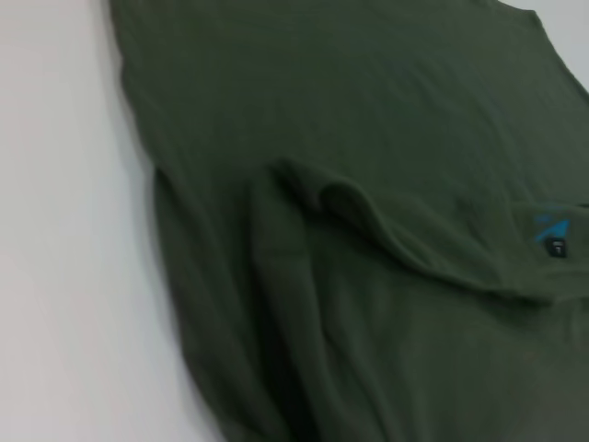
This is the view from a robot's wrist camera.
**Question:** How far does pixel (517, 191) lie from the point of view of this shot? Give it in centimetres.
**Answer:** 38.8 centimeters.

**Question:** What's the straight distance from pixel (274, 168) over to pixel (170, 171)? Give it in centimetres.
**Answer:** 5.6 centimeters.

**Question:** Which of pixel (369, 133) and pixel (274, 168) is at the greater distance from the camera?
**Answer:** Pixel (369, 133).

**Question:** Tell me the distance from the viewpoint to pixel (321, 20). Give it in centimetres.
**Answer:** 38.8 centimeters.

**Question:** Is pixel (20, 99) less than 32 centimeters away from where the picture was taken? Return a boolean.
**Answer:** True

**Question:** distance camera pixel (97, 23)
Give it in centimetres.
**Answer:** 27.4 centimeters.

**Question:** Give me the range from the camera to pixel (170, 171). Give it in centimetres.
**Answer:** 23.9 centimeters.

